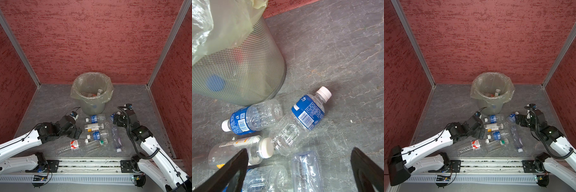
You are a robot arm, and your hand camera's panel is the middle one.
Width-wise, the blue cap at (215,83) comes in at 36 mm.
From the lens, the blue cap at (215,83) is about 207 mm away.
